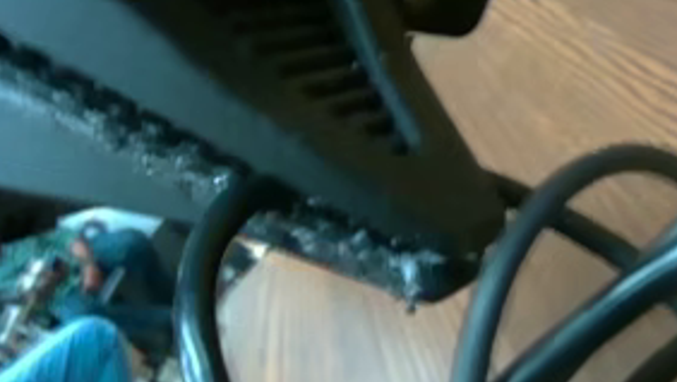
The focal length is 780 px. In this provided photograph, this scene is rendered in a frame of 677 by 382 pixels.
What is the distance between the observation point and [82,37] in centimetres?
10.6

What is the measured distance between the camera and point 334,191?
0.332 ft

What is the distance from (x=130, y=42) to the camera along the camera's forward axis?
0.103 metres

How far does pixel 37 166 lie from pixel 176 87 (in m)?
0.031

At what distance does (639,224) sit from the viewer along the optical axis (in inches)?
14.31

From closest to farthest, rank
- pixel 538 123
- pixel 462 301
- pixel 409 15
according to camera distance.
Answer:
1. pixel 409 15
2. pixel 462 301
3. pixel 538 123

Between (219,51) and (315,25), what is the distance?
0.093 feet

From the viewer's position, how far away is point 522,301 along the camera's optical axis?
40.4cm

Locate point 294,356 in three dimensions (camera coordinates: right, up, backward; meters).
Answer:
(-0.033, -0.129, -0.606)

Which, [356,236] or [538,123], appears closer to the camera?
[356,236]

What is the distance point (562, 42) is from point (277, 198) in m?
0.488

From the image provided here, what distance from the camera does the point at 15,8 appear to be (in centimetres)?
10.9

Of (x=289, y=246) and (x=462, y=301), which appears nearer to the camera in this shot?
(x=289, y=246)

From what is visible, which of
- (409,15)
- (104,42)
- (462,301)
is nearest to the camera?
(104,42)

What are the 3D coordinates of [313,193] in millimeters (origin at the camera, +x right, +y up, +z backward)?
(-3, 0, -102)

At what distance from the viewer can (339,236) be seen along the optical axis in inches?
4.15

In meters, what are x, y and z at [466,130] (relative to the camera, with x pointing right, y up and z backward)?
(0.100, 0.045, -0.599)

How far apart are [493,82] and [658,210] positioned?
0.882ft

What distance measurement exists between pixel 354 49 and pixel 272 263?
0.672 m

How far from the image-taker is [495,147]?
539 mm

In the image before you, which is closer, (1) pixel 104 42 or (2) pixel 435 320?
(1) pixel 104 42

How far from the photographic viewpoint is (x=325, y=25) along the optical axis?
0.422 feet

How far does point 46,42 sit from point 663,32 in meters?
0.418
